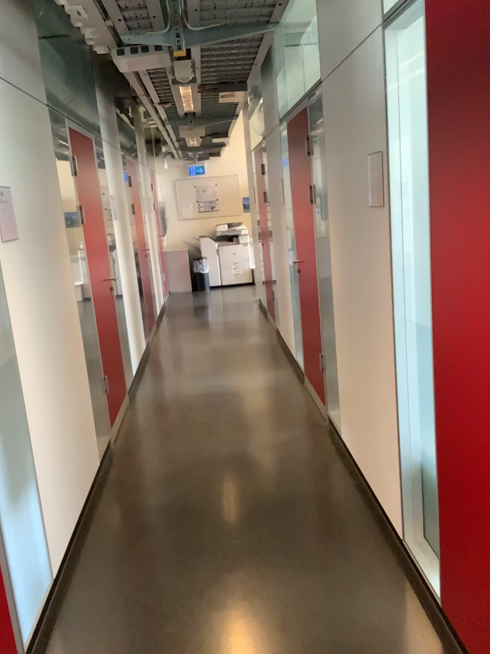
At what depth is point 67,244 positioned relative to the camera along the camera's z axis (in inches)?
149

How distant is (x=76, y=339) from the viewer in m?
3.78

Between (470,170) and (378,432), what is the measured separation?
1.67 m

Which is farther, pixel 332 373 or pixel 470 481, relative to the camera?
pixel 332 373

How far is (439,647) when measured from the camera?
2.25m

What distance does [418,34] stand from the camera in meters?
2.27

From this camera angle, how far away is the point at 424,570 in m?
2.47

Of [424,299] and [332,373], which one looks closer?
[424,299]

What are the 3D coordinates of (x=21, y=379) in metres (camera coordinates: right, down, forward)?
(-0.86, 0.20, 2.54)

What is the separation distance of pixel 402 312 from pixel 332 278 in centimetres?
114

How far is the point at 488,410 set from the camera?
5.80 feet

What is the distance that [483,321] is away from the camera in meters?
1.75

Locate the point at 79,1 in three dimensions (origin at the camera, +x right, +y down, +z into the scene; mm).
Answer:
(-591, -1165, 2373)

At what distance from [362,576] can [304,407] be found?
2295 millimetres

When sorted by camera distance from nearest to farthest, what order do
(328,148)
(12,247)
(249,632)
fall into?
(249,632) < (12,247) < (328,148)

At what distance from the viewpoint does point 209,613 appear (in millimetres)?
2549

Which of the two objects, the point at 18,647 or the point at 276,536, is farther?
the point at 276,536

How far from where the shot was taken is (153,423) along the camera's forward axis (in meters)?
4.90

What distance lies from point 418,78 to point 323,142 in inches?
41.5

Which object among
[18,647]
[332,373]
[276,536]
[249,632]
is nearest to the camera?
[18,647]

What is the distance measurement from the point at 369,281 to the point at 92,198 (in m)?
2.66

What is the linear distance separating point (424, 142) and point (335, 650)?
1754 millimetres

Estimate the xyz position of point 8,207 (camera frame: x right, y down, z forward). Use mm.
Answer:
(-956, -484, 2675)
